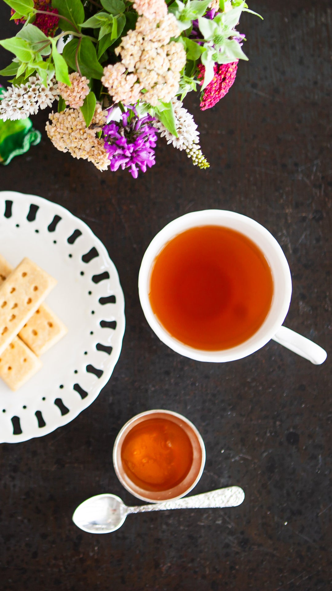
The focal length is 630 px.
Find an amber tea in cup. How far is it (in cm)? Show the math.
Pixel: (211, 288)
Edge pixels: (182, 232), (240, 343)
Size in the image = sqrt((240 - 182)^2 + (343 - 232)^2) = 125 px
Physical size ≈ 8.4 cm
Distance = focal length * physical size / size in the image = 630 * 8.4 / 125 = 42.3 cm
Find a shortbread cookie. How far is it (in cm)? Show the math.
Pixel: (42, 330)
Edge pixels: (30, 348), (53, 312)
Size in the image = sqrt((53 - 30)^2 + (348 - 312)^2) = 43 px
Physical size ≈ 2.9 cm
Distance = focal length * physical size / size in the image = 630 * 2.9 / 43 = 42.5 cm
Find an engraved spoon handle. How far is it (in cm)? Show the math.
Pixel: (198, 500)
Edge pixels: (128, 511), (244, 495)
Size in the image = sqrt((244 - 128)^2 + (511 - 495)^2) = 117 px
Physical size ≈ 8.3 cm
Distance = focal length * physical size / size in the image = 630 * 8.3 / 117 = 44.7 cm
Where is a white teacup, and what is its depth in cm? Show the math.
Pixel: (278, 296)
Edge pixels: (161, 230), (322, 362)
Size in the image = sqrt((322 - 161)^2 + (362 - 230)^2) = 208 px
Physical size ≈ 13.1 cm
Distance = focal length * physical size / size in the image = 630 * 13.1 / 208 = 39.7 cm
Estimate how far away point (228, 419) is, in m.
0.454
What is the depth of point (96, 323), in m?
0.438
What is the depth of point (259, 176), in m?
0.455
